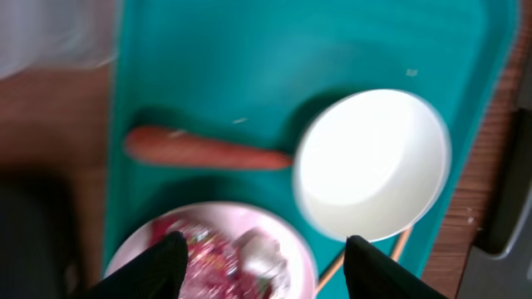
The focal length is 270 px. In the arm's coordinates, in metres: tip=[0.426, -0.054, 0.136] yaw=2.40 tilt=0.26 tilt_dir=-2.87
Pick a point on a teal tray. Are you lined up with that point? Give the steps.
Teal tray: at (226, 61)
Where the gripper would land: (243, 157)
Error right in the image ≈ -0.012 m
Error up in the image ≈ 0.073 m
Image right, in the arm's axes = (cos(yaw), sin(yaw)) = (cos(2.40), sin(2.40)) = (-0.737, 0.675)
Image up, in the arm's axes = (-sin(yaw), cos(yaw)) = (-0.675, -0.737)
Move = error right × image right + error up × image up = -0.012 × (-0.737, 0.675) + 0.073 × (-0.675, -0.737) = (-0.040, -0.062) m
New position = tip + move = (0.426, -0.054) + (-0.040, -0.062) = (0.386, -0.116) m
Distance to move = √((-0.040)² + (-0.062)²) = 0.074 m
Lined up (within 0.02 m)? 0.074 ≥ 0.02, so no
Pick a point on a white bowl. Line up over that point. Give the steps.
White bowl: at (374, 153)
Where the gripper would land: (243, 157)
Error right in the image ≈ 0.116 m
Error up in the image ≈ -0.002 m
Image right, in the arm's axes = (cos(yaw), sin(yaw)) = (cos(2.40), sin(2.40)) = (-0.737, 0.675)
Image up, in the arm's axes = (-sin(yaw), cos(yaw)) = (-0.675, -0.737)
Move = error right × image right + error up × image up = 0.116 × (-0.737, 0.675) + (-0.002) × (-0.675, -0.737) = (-0.084, 0.080) m
New position = tip + move = (0.426, -0.054) + (-0.084, 0.080) = (0.342, 0.026) m
Distance to move = √((-0.084)² + 0.080²) = 0.116 m
Lined up before moving (within 0.02 m)? 0.116 ≥ 0.02, so no
